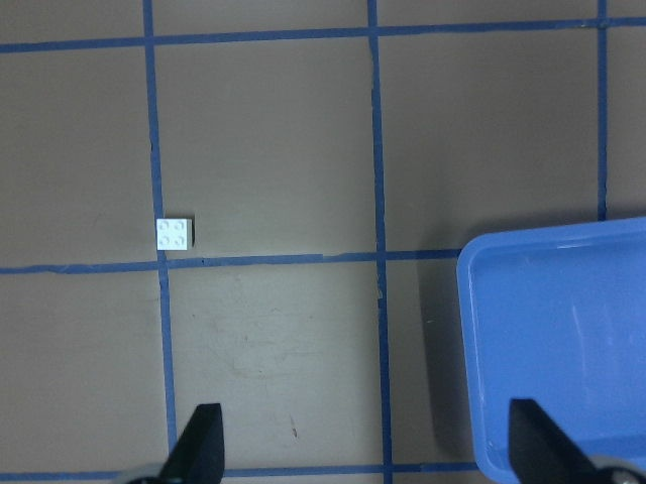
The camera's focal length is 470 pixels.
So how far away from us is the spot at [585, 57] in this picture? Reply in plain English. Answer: Depth: 18.9 in.
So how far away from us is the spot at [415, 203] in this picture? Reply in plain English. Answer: Depth: 19.2 in.
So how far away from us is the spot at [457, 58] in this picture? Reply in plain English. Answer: Depth: 18.9 in.
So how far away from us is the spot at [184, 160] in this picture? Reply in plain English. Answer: Depth: 19.1 in.
